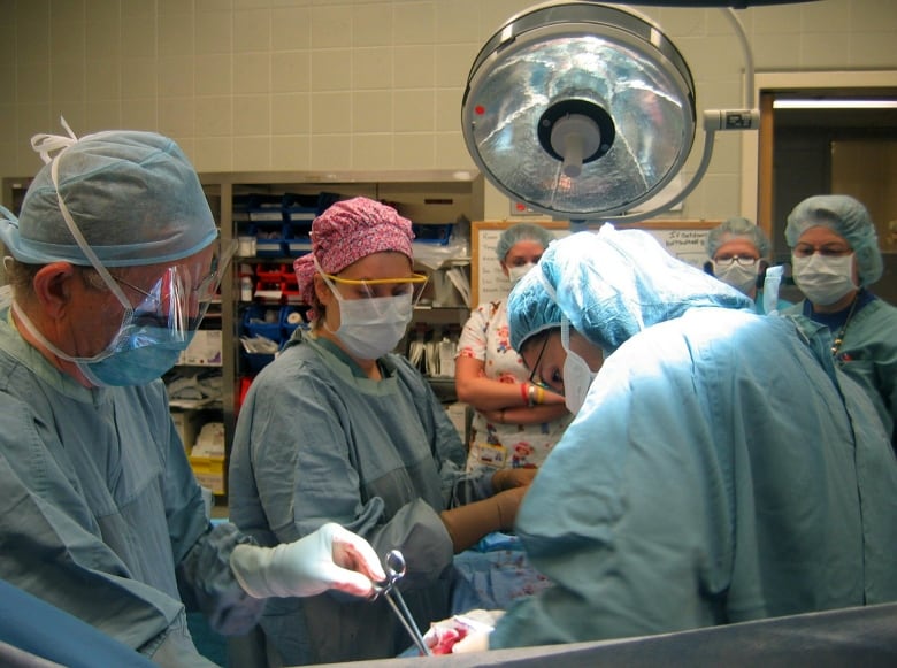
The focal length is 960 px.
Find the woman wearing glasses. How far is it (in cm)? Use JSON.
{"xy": [360, 446], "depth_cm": 175.3}
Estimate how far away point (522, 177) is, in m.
1.453
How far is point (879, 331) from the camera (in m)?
2.316
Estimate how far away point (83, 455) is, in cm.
129.5
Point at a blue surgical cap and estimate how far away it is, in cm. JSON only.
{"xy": [611, 289], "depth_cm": 129.1}
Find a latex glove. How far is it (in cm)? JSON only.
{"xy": [308, 566], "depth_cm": 148.3}
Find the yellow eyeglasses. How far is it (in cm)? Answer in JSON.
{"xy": [382, 285], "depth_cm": 192.5}
